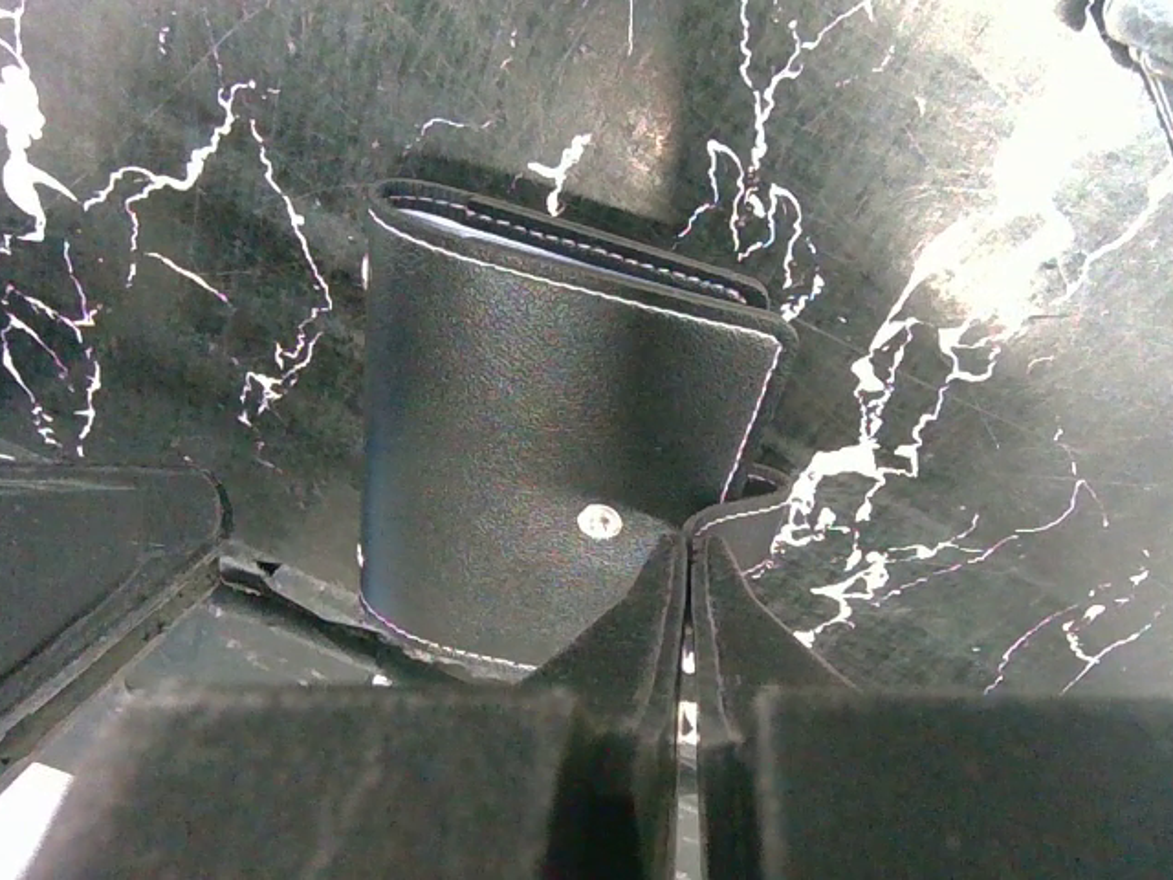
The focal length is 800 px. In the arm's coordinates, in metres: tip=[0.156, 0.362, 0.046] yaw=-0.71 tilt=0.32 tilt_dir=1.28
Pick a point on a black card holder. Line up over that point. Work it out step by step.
Black card holder: at (581, 356)
Spot straight below the gripper: (696, 515)
Gap right in the image ≈ -0.019 m
Gap up in the image ≈ 0.035 m
Image right, in the arm's axes = (cos(yaw), sin(yaw)) = (cos(-0.71), sin(-0.71)) = (0.758, -0.652)
Image up, in the arm's axes = (-sin(yaw), cos(yaw)) = (0.652, 0.758)
Move = gap right · image right + gap up · image up = -0.019 · (0.758, -0.652) + 0.035 · (0.652, 0.758) = (0.008, 0.039) m
Target = tip + move = (0.156, 0.362) + (0.008, 0.039) = (0.164, 0.401) m
Length of the move = √(0.008² + 0.039²) = 0.040 m
Lined up to begin with (within 0.02 m)? 0.040 ≥ 0.02, so no
